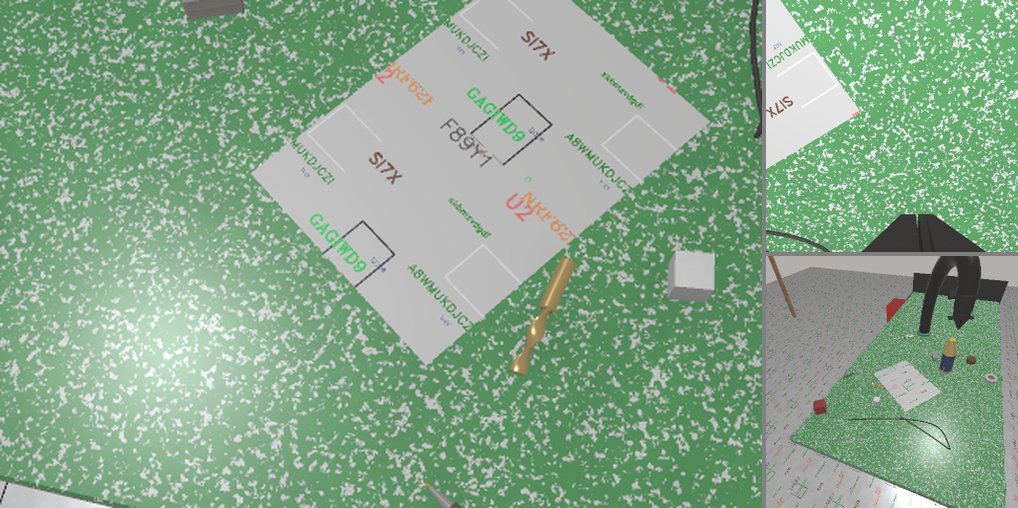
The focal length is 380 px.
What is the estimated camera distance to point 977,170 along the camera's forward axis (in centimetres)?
43.9

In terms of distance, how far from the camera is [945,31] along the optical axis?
1.223 feet

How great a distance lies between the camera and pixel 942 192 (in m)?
0.451

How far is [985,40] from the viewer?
1.239 feet

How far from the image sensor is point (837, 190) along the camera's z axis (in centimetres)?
44.6

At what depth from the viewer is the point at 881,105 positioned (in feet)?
1.322

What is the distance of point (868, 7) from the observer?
1.189 feet
